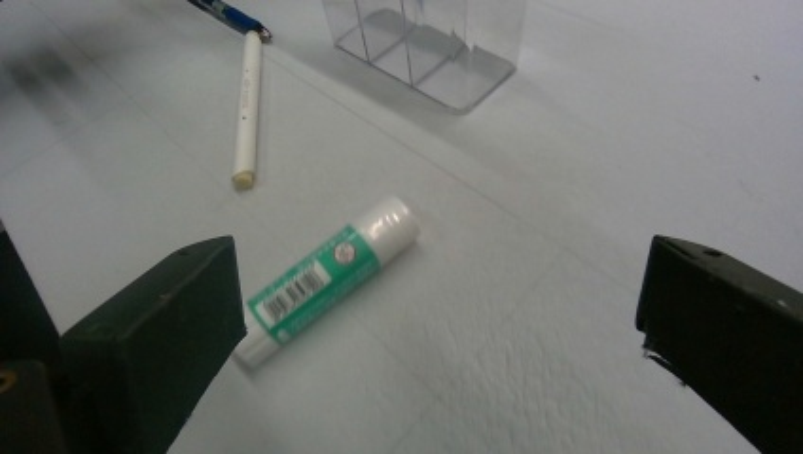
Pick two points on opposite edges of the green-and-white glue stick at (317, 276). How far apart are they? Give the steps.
True span ≈ 2.6 cm
Endpoints: (303, 257), (338, 302)
Span in the image = √((338 − 303)² + (302 − 257)²) = 57 px
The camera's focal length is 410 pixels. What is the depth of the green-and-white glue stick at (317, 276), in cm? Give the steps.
Distance from the camera = focal length × true span / span in the image = 410 × 2.6 / 57 = 18.7 cm
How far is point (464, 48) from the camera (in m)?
0.22
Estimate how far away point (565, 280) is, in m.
0.19
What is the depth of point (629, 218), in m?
0.21
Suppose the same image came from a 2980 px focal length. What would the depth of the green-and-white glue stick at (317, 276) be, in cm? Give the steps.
Distance from the camera = focal length × true span / span in the image = 2980 × 2.6 / 57 = 135.9 cm
